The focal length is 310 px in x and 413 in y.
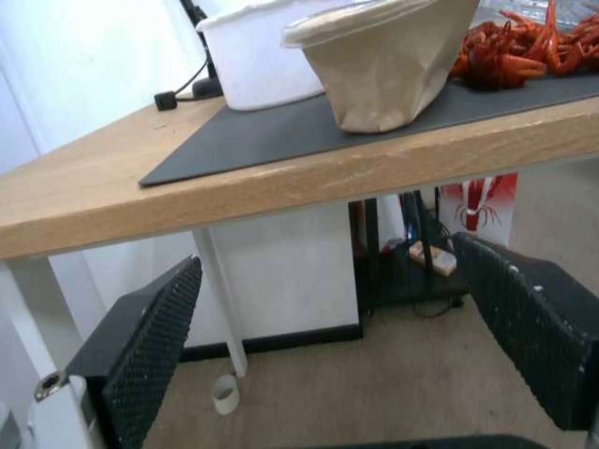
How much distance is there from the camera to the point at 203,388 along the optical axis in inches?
41.85

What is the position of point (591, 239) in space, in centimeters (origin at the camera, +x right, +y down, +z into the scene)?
(119.0, 3.7, 121.9)

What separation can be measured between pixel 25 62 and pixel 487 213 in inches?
61.89

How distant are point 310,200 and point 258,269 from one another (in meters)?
0.842

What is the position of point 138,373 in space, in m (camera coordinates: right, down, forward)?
(-0.042, 0.029, 0.078)

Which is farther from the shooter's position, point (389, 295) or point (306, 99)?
point (389, 295)

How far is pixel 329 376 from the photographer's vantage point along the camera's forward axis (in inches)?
38.97

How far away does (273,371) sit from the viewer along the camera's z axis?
1051 millimetres

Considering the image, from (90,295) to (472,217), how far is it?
4.706ft

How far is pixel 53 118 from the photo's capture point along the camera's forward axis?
0.875 metres

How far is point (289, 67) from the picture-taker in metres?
0.361

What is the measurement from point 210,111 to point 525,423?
95.3cm

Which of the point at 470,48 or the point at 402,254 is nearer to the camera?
the point at 470,48

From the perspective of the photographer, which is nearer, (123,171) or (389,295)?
(123,171)

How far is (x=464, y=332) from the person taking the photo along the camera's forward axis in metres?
1.021

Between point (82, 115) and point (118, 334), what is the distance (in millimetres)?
1014

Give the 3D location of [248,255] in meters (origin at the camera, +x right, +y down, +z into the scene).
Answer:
(-0.170, 0.071, 1.019)

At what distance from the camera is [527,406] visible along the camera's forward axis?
812mm

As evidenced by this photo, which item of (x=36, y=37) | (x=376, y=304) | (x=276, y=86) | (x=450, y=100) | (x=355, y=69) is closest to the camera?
(x=355, y=69)

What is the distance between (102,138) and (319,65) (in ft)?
1.529

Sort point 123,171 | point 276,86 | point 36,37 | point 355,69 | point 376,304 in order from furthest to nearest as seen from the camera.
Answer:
point 376,304 > point 36,37 > point 276,86 > point 123,171 > point 355,69

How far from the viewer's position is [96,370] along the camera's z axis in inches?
2.75

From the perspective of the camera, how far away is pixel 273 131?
0.971 ft
